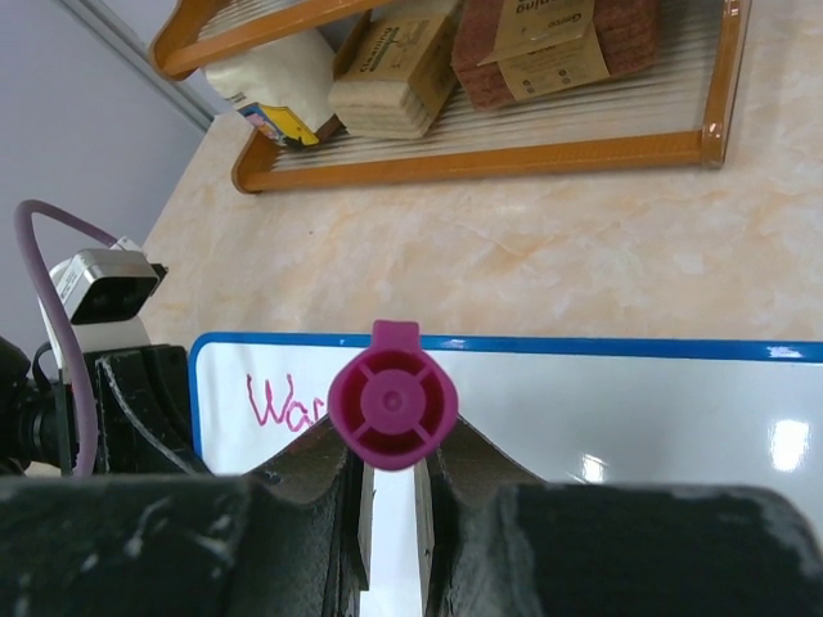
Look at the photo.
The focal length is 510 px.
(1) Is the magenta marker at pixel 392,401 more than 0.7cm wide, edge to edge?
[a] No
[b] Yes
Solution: b
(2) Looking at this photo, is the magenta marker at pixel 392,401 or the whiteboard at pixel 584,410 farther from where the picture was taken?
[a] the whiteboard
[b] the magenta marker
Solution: a
